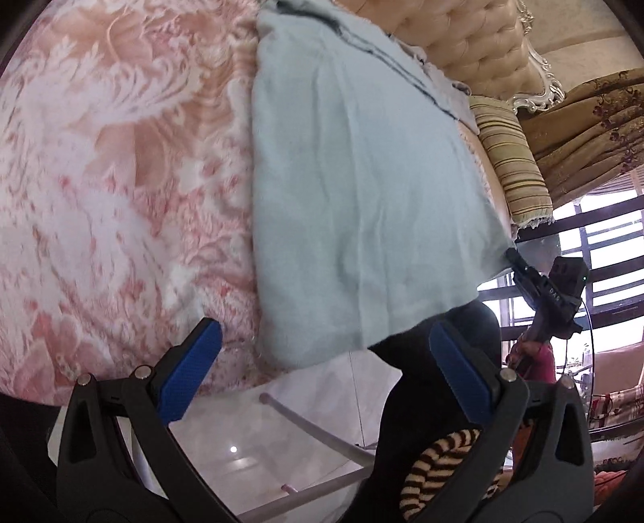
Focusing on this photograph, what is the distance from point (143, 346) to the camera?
0.274 feet

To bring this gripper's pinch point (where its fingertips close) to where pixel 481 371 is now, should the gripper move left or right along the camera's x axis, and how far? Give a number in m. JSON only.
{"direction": "right", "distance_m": 0.055}

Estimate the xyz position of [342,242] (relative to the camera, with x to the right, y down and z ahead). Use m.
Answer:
(0.010, -0.007, 0.141)

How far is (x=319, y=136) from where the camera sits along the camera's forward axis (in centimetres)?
14.1

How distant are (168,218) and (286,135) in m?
0.08

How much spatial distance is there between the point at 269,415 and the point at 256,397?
0.08 metres

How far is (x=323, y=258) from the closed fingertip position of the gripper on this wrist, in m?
0.03

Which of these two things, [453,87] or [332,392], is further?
[332,392]

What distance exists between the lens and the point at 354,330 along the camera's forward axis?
0.14 meters

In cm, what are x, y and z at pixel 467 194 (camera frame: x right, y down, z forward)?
(18.7, -8.0, 28.1)

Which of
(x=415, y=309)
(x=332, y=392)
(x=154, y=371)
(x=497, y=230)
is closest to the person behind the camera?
(x=154, y=371)

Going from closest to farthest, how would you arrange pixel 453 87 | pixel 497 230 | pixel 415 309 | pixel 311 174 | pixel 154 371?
pixel 154 371 < pixel 311 174 < pixel 415 309 < pixel 497 230 < pixel 453 87

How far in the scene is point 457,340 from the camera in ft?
0.28

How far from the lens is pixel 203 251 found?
4.29 inches

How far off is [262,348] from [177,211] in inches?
3.22

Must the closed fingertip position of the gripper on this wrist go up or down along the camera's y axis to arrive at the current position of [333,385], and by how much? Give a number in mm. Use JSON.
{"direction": "down", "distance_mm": 464}

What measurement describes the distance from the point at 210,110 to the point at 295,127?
54 mm

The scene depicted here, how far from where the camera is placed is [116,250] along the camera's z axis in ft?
0.27

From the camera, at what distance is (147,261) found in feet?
0.30

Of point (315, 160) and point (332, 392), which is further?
point (332, 392)

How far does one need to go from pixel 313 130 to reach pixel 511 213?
2.686 feet

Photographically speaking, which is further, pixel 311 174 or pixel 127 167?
pixel 311 174

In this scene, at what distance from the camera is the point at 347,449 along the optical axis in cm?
34.3

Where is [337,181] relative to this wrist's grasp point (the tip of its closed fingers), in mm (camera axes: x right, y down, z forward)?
(7, -79, 12)

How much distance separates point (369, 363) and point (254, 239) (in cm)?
101.3

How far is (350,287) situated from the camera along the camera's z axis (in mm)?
141

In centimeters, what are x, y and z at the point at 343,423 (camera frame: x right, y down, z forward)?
(7.4, 69.1, 84.6)
